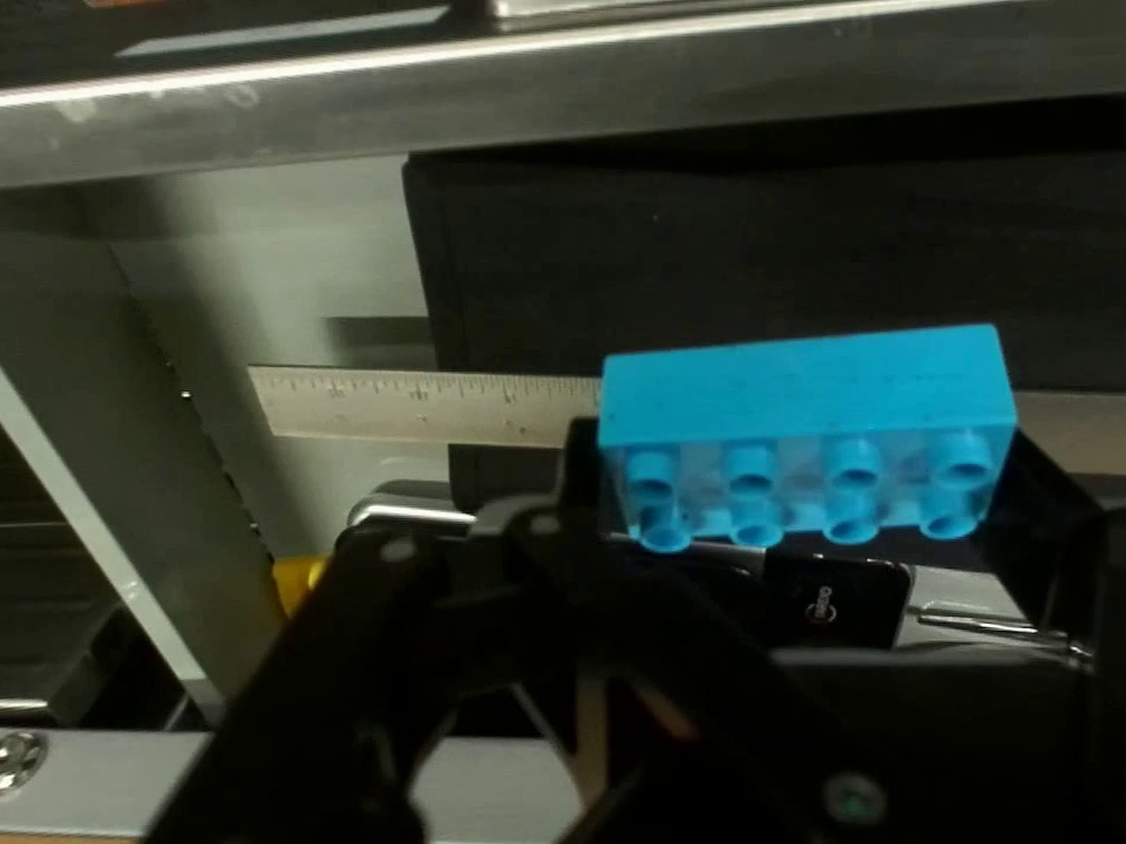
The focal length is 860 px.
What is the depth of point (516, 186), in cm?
20.9
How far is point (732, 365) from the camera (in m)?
0.148
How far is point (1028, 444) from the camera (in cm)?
14.8
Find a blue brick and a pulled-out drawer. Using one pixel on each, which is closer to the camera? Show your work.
Blue brick: pixel (806, 386), depth ≈ 14.3 cm
Pulled-out drawer: pixel (352, 113), depth ≈ 17.9 cm
Depths: 14.3 < 17.9
Answer: blue brick
